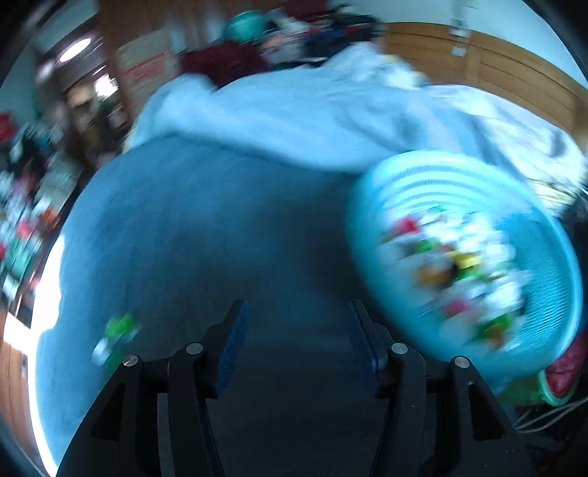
The distance from the camera to the crumpled pale blue duvet located at (312, 121) is twenty-one inches.
The distance from the camera to the dark blue bedspread located at (221, 239) is fourteen inches.
The distance from the camera to the basket located at (441, 158) is twelve inches.
The distance from the camera to the surface at (243, 57) is forty-two inches.
The distance from the camera to the surface at (292, 386) is eight inches.
The distance from the camera to the surface at (343, 79) is thirty-three inches.
When the surface at (479, 214) and the surface at (321, 93) are compared by distance to the camera, the closer is the surface at (479, 214).
The distance between the camera and the surface at (391, 262) comes out to ten inches.
